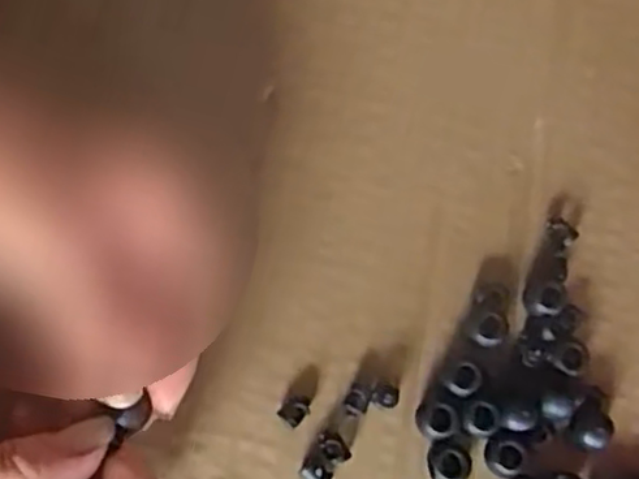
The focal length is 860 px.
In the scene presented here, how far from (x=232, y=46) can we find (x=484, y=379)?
16.3 cm

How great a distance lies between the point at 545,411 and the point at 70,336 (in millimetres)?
171

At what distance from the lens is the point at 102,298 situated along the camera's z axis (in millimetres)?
260

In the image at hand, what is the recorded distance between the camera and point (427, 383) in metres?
0.320

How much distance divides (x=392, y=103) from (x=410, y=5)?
0.044 meters

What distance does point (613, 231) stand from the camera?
0.346 meters

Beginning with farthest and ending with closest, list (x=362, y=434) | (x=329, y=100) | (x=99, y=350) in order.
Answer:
(x=329, y=100)
(x=362, y=434)
(x=99, y=350)

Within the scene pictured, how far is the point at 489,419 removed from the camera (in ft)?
1.015

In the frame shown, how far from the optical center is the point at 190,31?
346 mm

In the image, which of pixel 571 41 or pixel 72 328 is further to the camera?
pixel 571 41

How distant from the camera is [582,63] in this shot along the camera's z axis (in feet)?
1.205

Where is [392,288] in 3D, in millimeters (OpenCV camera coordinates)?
(27, 19, 329)

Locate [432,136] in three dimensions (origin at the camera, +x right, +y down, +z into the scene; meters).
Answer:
(0.045, -0.041, 0.349)

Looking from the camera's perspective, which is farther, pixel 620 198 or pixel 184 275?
pixel 620 198

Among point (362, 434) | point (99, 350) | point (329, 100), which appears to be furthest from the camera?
point (329, 100)

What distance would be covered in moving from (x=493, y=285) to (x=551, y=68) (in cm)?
9.9

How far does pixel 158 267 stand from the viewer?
26.4 centimetres

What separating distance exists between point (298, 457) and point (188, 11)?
18.3 centimetres

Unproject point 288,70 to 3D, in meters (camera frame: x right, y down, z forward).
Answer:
(-0.013, -0.068, 0.346)

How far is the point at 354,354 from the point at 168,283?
88 millimetres

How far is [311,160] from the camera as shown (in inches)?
13.23

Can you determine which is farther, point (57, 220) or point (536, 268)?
point (536, 268)

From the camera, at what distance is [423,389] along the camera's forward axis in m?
0.319
